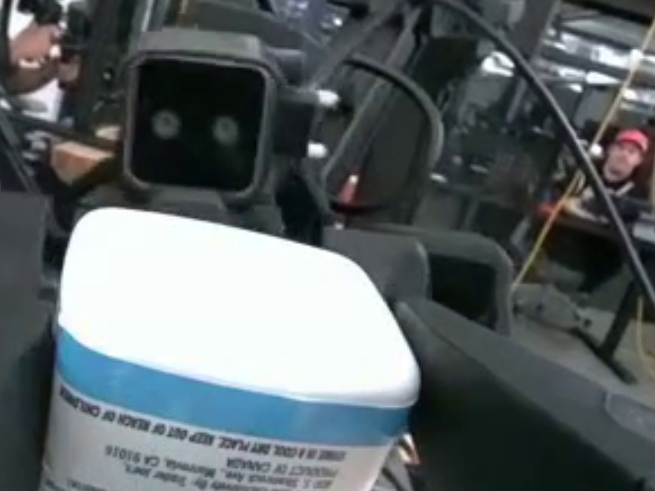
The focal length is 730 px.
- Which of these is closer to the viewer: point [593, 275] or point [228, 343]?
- point [228, 343]
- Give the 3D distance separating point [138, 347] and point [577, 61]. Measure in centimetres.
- 399 cm
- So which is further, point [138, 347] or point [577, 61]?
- point [577, 61]
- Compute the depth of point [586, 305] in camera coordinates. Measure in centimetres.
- 414 cm
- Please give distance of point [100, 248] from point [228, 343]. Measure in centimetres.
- 3 cm
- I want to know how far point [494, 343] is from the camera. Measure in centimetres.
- 10 cm
